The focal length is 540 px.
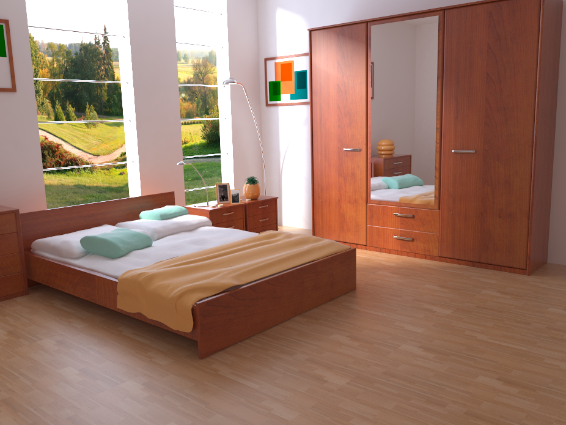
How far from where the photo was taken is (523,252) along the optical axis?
4.01 m

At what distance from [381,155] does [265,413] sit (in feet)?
9.57

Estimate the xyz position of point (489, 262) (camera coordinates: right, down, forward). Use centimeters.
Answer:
(159, 38, 418)

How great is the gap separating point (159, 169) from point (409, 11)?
2.68 meters

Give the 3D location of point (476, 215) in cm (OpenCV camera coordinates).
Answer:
(150, 2, 419)

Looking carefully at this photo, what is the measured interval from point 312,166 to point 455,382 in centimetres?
303

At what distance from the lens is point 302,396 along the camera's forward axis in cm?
234

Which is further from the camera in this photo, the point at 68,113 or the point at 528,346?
the point at 68,113

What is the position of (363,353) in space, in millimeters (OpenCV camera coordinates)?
(409, 718, 2754)

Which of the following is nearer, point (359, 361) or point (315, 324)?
point (359, 361)

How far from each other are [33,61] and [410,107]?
4.36 meters

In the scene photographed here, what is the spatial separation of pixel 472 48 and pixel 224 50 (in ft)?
8.74

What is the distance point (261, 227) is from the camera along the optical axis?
207 inches

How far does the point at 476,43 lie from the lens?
158 inches

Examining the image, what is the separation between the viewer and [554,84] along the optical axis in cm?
404

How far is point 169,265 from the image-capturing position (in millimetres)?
3281

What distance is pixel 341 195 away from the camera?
499 cm

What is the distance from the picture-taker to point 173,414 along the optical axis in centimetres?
222

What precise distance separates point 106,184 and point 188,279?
14.4ft

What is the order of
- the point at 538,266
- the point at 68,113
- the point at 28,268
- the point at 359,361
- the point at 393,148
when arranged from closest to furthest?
1. the point at 359,361
2. the point at 28,268
3. the point at 538,266
4. the point at 393,148
5. the point at 68,113

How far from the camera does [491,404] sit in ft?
7.35

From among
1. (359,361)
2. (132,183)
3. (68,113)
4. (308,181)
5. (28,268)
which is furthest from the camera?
(68,113)
